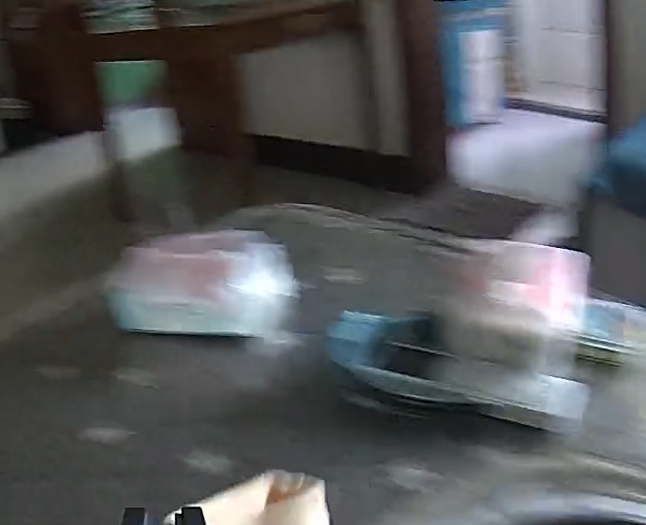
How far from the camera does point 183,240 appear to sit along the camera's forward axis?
0.579m

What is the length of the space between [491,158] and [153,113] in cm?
198.7

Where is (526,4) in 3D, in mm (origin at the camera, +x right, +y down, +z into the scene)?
(1362, -1651, 4126)

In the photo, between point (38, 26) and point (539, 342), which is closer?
point (539, 342)

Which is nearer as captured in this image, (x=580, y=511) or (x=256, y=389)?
(x=580, y=511)

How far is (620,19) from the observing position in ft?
6.247

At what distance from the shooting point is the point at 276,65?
2.745m

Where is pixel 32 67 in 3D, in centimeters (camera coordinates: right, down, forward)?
(-185.5, -134.9, 422.1)

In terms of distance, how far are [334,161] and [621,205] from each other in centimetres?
165.2

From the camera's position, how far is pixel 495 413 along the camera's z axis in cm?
44.1

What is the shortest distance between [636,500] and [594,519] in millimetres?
34

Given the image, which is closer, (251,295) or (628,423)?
(628,423)

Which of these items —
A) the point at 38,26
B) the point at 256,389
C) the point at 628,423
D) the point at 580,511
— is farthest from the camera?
the point at 38,26

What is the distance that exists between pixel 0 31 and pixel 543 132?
11.546ft

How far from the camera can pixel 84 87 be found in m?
3.978

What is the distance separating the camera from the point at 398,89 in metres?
2.560

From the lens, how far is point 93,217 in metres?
2.661

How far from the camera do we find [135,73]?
152.45 inches

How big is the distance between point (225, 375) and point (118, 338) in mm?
117

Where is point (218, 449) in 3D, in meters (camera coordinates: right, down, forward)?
(-0.066, 0.121, 0.434)

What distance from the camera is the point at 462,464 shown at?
411mm

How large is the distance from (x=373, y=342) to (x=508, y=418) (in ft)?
0.385

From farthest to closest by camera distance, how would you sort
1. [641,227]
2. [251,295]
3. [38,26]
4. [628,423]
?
[38,26] → [641,227] → [251,295] → [628,423]
